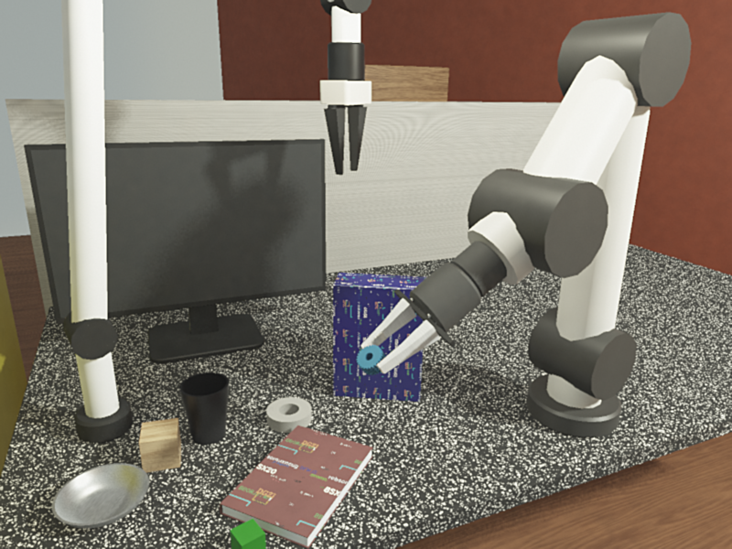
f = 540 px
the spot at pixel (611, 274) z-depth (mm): 767
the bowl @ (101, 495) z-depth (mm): 687
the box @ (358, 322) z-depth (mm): 876
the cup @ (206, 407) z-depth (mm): 764
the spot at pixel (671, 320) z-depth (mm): 1255
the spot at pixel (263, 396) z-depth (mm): 920
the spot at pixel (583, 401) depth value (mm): 834
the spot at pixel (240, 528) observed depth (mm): 608
